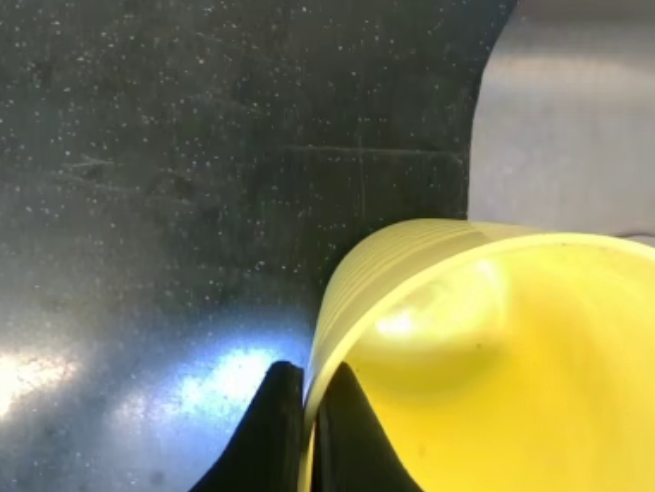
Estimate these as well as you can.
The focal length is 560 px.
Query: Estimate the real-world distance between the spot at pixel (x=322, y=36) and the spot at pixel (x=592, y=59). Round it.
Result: 8 centimetres.
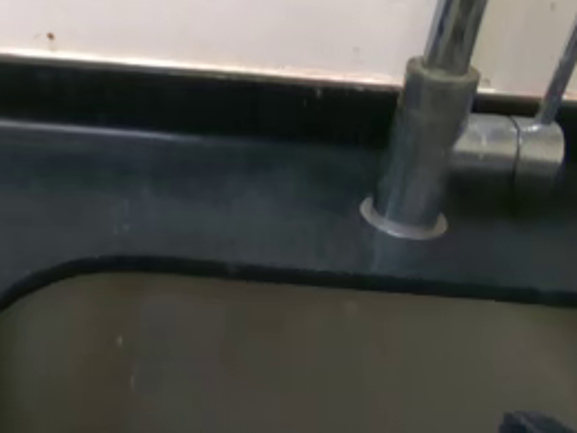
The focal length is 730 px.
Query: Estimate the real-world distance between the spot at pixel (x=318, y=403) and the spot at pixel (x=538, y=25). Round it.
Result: 30 centimetres.
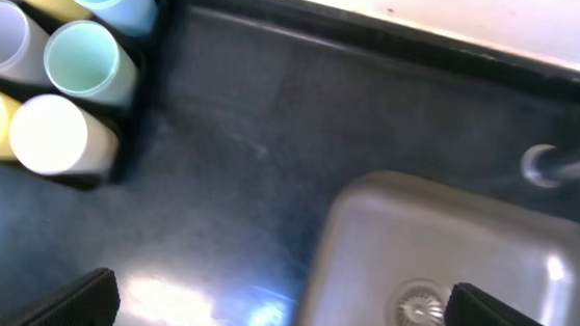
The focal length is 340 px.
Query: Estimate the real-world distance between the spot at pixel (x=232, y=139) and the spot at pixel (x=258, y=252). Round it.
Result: 14 centimetres.
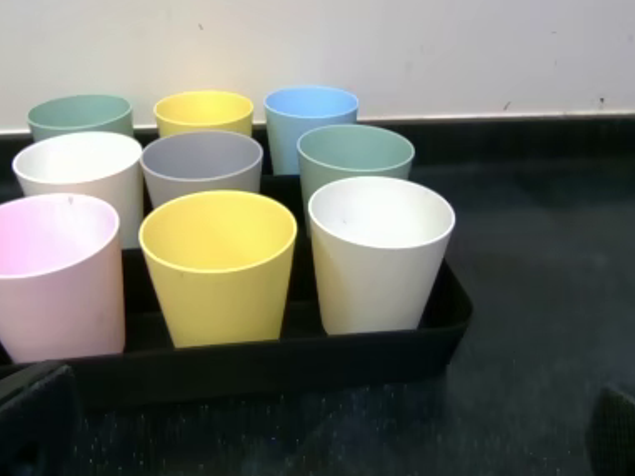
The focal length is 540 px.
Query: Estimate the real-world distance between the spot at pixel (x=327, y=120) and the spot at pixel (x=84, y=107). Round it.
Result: 19 centimetres.
